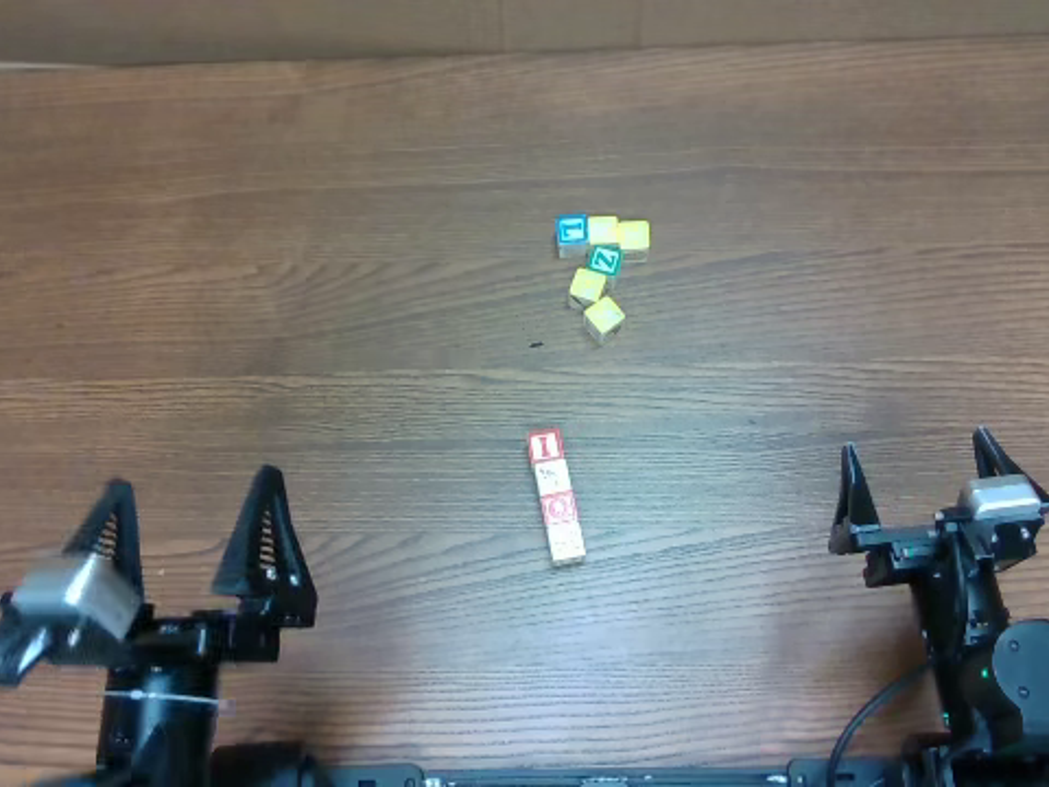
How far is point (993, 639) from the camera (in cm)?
59.5
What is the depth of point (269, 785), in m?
0.686
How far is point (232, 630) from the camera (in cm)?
53.5
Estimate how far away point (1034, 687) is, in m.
0.575
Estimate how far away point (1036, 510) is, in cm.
68.7
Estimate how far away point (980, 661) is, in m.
0.604
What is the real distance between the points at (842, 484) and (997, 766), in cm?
21.0
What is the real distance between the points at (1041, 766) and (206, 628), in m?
0.522
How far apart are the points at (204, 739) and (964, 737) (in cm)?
51.2
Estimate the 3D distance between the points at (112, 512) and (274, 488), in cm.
10.2
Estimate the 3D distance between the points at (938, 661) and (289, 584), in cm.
43.3
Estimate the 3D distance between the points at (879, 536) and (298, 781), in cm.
43.3
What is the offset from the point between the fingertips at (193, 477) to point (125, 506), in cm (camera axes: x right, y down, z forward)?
-4.4, 1.8, 1.3
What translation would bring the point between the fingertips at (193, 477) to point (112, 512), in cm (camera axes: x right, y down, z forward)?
-4.8, 2.0, 0.3
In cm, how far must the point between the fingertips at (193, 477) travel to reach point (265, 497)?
5.2
